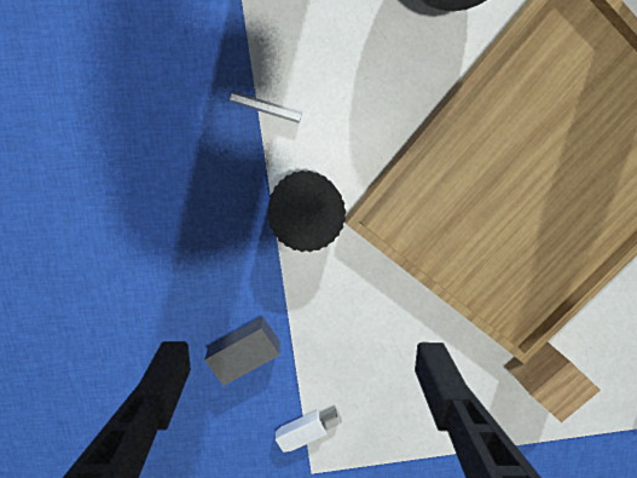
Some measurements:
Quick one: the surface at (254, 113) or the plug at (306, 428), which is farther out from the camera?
The plug at (306, 428).
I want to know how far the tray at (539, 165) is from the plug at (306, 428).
About 26.8 cm.
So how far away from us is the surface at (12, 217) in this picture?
About 28.0 cm.
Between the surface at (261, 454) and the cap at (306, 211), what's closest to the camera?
The cap at (306, 211).
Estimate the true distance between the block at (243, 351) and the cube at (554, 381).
About 22.9 cm.
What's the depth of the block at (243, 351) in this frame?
About 30.4 cm.
